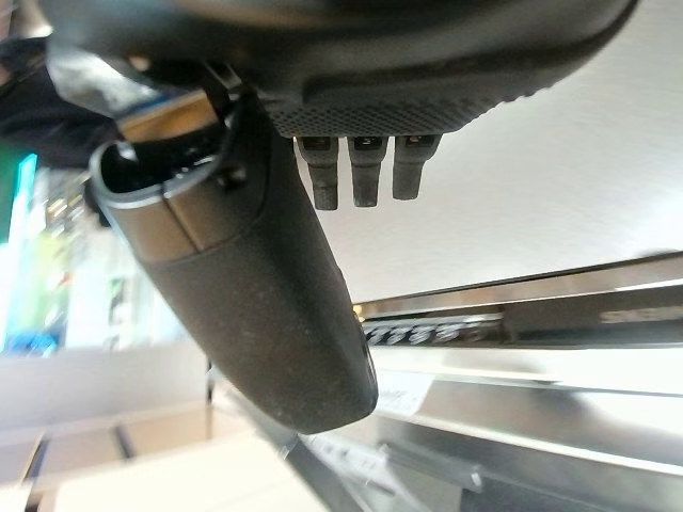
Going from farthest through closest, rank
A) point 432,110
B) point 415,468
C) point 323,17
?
point 415,468
point 432,110
point 323,17

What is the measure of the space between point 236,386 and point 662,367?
0.144 m

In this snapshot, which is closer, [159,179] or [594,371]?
[159,179]

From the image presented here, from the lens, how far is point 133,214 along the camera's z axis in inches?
2.06

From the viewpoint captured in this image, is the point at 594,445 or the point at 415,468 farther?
the point at 415,468

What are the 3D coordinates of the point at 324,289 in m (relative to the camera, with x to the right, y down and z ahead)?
(-0.004, 0.005, 0.074)

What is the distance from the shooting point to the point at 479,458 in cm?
15.8

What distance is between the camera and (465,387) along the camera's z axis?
0.170 m

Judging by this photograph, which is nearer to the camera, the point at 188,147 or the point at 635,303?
the point at 188,147

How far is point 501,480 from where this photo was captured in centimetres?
15.1

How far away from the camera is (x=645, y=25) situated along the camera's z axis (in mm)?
155

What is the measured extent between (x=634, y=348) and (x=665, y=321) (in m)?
0.014

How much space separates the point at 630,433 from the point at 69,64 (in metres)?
0.187

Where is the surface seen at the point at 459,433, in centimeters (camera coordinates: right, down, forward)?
(6.1, 8.6, 16.5)

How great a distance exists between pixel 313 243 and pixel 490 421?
0.138 meters

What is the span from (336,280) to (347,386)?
0.098ft

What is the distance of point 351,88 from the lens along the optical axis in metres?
0.056

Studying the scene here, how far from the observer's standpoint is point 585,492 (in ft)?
0.422

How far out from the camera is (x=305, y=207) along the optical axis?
7.1 centimetres

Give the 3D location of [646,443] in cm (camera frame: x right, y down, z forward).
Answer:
(11.0, 6.4, 11.4)

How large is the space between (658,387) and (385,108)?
0.450 ft

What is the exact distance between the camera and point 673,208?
0.467 feet

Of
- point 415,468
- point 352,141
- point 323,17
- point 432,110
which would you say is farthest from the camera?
point 415,468
